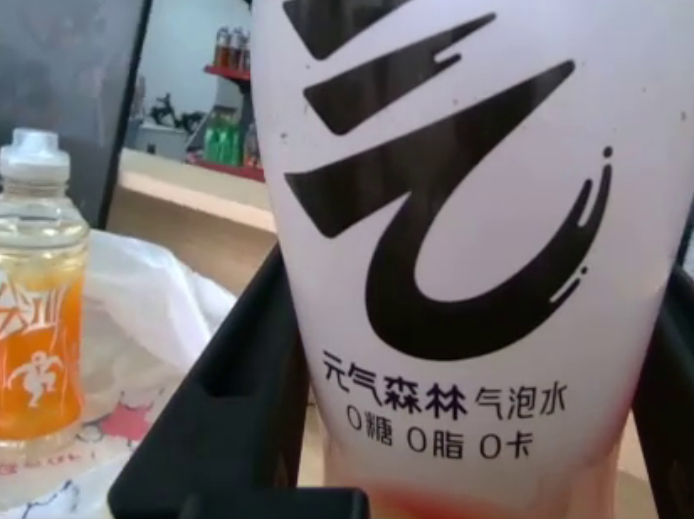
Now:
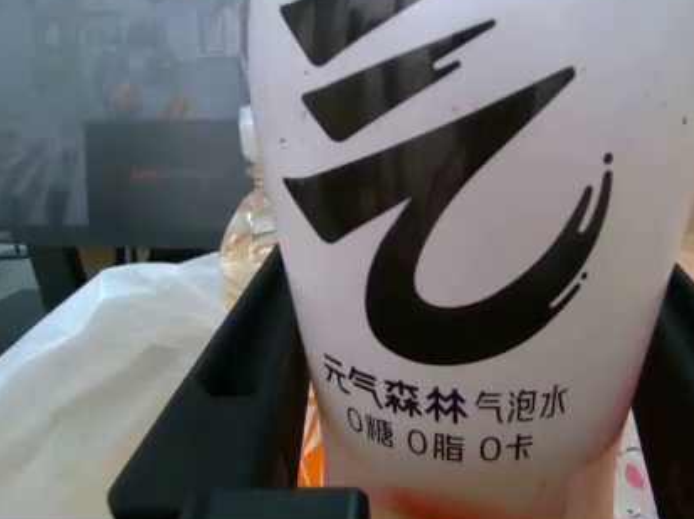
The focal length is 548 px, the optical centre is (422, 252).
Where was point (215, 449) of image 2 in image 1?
on the gripper
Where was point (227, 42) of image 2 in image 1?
[89, 88]
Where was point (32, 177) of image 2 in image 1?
out of view
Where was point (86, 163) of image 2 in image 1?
out of view
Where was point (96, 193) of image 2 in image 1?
out of view
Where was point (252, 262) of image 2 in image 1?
out of view
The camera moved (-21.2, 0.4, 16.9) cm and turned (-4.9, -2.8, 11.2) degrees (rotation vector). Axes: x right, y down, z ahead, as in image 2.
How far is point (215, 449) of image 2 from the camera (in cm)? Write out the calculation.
In image 1: it moves with the camera, so can't triangulate
Estimated depth ≈ 7.0 cm
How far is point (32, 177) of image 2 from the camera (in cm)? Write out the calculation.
In image 1: out of view, so can't triangulate
Estimated depth ≈ 44.4 cm
